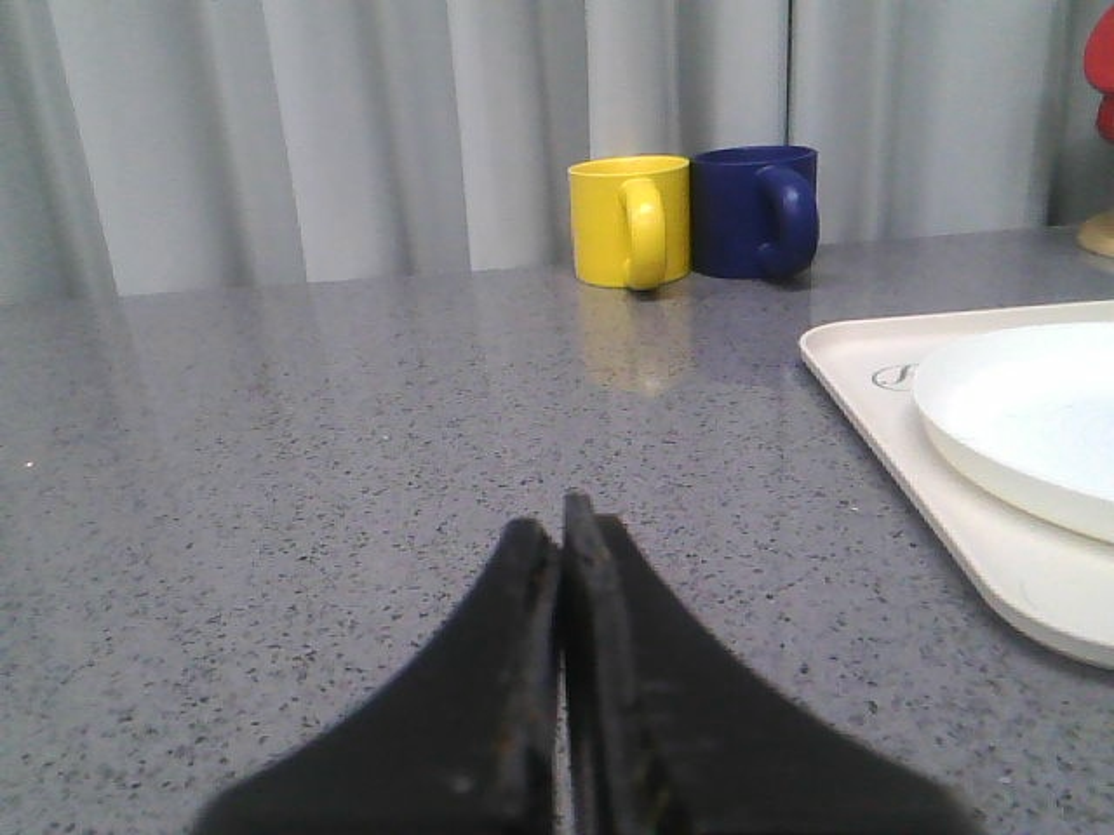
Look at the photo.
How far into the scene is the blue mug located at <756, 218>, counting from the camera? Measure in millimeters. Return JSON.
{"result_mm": 592}

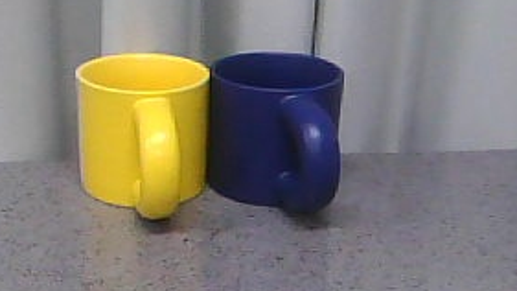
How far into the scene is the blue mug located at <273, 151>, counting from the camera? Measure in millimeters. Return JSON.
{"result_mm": 584}

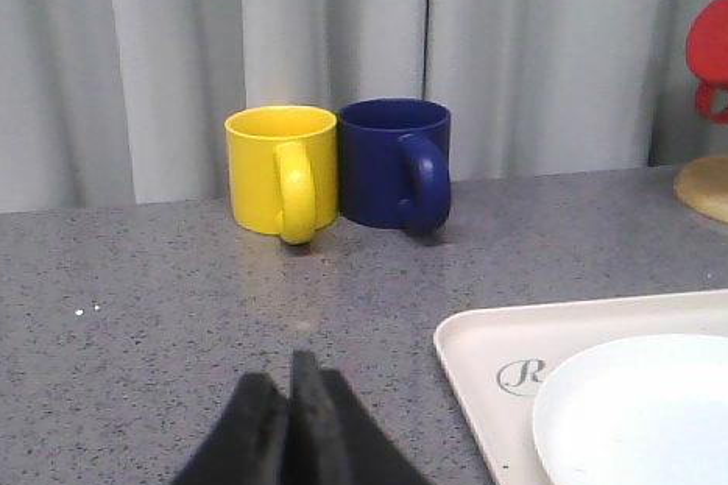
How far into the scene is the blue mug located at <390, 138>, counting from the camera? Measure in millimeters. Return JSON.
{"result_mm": 569}

